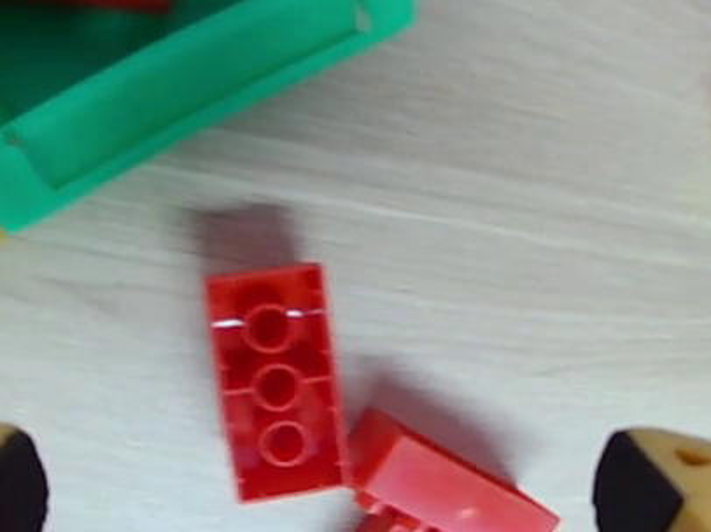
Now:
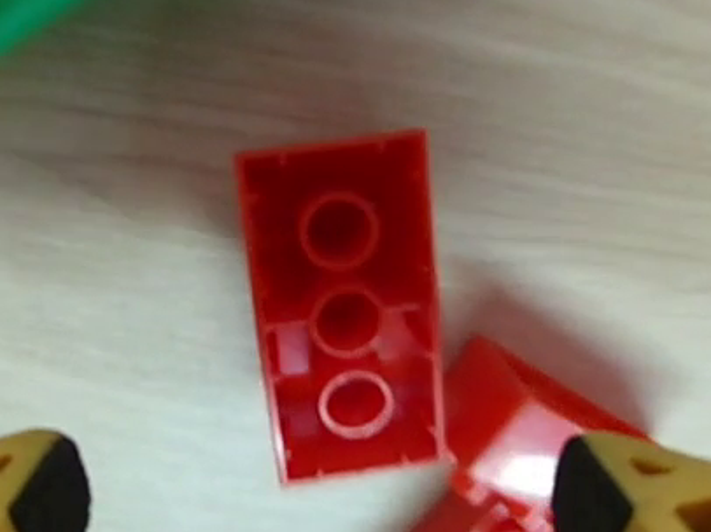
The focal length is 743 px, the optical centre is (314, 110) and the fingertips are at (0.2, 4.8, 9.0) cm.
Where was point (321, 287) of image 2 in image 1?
[259, 364]
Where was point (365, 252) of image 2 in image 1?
[287, 342]
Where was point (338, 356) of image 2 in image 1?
[273, 410]
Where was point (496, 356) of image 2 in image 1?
[386, 421]
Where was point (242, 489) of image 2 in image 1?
[207, 524]
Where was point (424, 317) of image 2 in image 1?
[329, 385]
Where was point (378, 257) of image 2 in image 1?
[296, 346]
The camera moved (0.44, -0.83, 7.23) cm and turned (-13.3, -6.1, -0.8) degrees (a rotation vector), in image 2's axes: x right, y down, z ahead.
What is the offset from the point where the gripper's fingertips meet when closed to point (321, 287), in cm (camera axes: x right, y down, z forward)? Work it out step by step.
In image 1: (259, 364)
Lens distortion: too large to triangulate
Depth by eye ≈ 12.3 cm
Right of the camera = (x - centre x) × depth / focal length = (321 - 314) × 12.3 / 743 = 0.1 cm
Down from the camera = (y - centre y) × depth / focal length = (287 - 110) × 12.3 / 743 = 2.9 cm
From the fingertips = (right, down, depth) - fingertips = (0.1, 2.9, 12.3) - (0.2, 4.8, 9.0) = (-0.1, -1.9, 3.3) cm
Is that point where the fingertips would close? no
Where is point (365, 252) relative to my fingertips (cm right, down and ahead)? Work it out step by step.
In image 1: (287, 342)
Lens distortion: too large to triangulate
Depth by eye ≈ 12.2 cm
Right of the camera = (x - centre x) × depth / focal length = (365 - 314) × 12.2 / 743 = 0.8 cm
Down from the camera = (y - centre y) × depth / focal length = (252 - 110) × 12.2 / 743 = 2.3 cm
From the fingertips = (right, down, depth) - fingertips = (0.8, 2.3, 12.2) - (0.2, 4.8, 9.0) = (0.6, -2.5, 3.2) cm
Is that point where the fingertips would close? no
